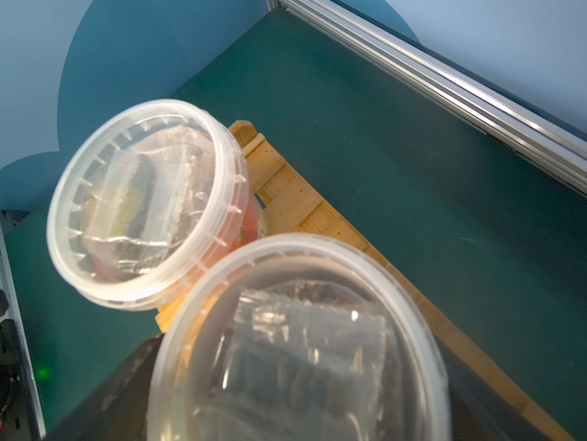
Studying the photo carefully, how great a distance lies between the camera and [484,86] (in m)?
0.370

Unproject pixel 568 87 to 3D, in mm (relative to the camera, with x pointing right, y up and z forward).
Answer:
(300, 136, 319)

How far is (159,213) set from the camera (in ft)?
0.314

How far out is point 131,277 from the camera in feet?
0.298

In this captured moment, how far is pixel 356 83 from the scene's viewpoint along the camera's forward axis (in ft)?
1.669

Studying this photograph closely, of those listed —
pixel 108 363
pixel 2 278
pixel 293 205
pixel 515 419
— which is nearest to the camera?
pixel 515 419

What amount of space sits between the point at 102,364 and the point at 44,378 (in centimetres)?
9.8

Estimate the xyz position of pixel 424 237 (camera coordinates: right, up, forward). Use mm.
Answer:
(174, -19, 408)

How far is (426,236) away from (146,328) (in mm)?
417

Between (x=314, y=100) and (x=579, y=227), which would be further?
(x=314, y=100)

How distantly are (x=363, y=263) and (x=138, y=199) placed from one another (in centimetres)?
7.5

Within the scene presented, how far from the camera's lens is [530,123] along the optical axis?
351 millimetres

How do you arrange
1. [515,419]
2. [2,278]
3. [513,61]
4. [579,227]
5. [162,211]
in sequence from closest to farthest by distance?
[515,419]
[162,211]
[513,61]
[579,227]
[2,278]

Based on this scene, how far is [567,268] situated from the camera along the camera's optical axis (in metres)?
0.364

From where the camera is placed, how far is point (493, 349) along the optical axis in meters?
0.357

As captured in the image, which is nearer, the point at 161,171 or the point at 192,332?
the point at 192,332

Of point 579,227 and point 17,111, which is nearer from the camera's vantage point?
point 579,227

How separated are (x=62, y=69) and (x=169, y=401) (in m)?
0.631

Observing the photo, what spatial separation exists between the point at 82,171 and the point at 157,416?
0.262 ft

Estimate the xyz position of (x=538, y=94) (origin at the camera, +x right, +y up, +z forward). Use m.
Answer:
(0.293, 0.141, 0.349)

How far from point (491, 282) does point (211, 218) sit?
0.397 meters

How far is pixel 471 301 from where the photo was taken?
375mm

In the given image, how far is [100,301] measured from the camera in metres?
0.093
